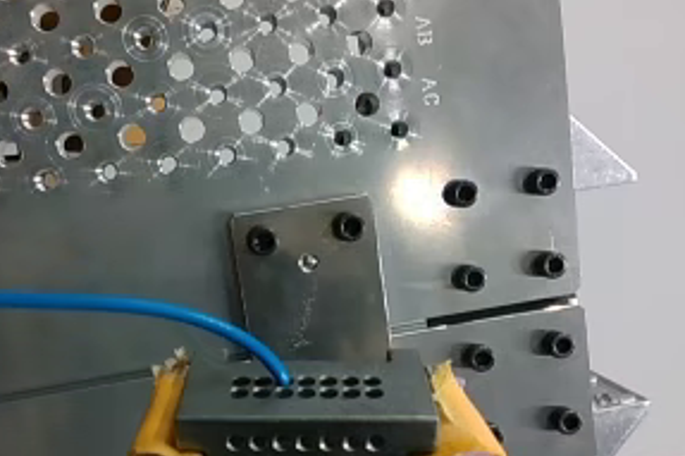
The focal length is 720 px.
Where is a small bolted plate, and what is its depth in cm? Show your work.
Location: (311, 285)
Edge pixels: (242, 295), (381, 275)
Apparent size = √((381 - 242)² + (295 - 275)²) = 140 px
Real size ≈ 4.9 cm
Depth = focal length × real size / apparent size = 720 × 4.9 / 140 = 25.2 cm
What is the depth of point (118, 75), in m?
0.237
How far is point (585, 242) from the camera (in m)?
0.292
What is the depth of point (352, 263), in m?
0.248
